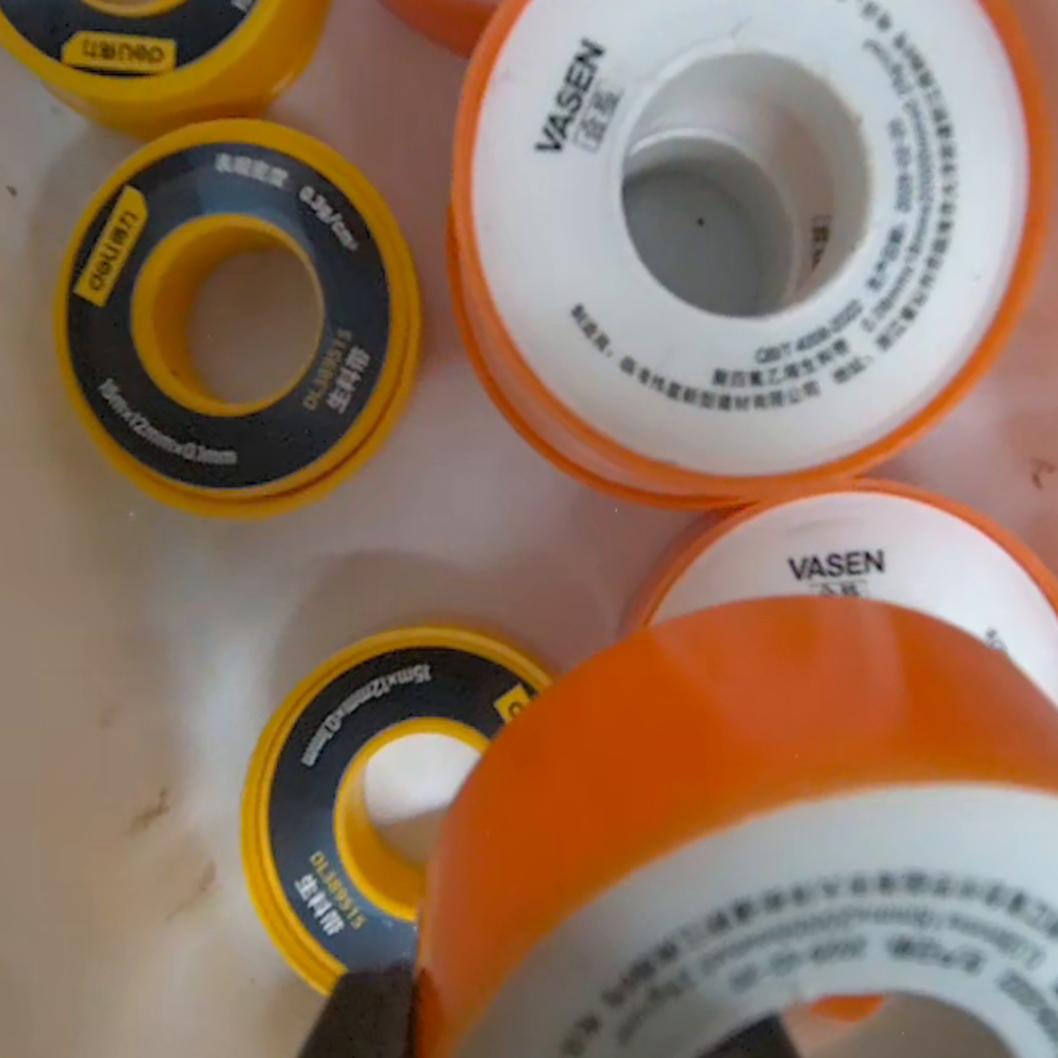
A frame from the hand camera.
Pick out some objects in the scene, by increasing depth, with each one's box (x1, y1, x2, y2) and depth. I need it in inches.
yellow and black tape roll: [242, 627, 550, 992], 6.4 in
yellow and black tape roll: [56, 120, 422, 515], 6.4 in

